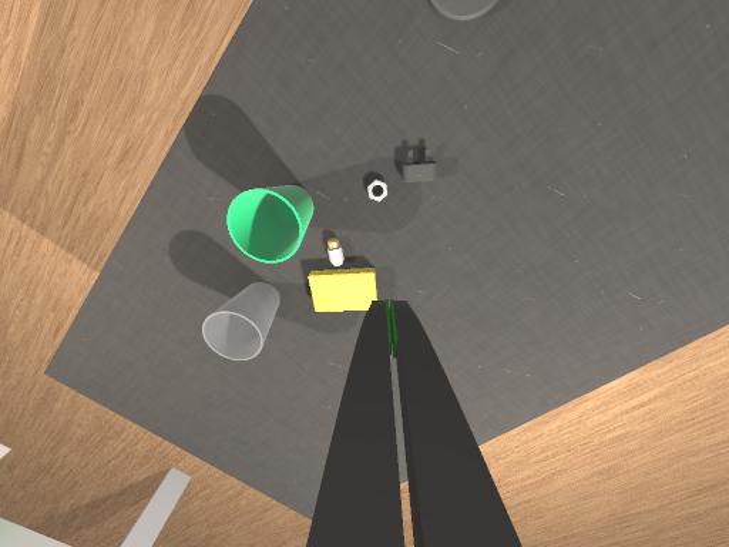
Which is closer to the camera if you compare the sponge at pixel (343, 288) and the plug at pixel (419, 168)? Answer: the plug
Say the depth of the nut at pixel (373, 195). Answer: 15.6 inches
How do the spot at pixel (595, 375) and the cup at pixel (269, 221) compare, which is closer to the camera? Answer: the cup at pixel (269, 221)
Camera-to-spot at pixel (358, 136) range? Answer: 14.8 inches
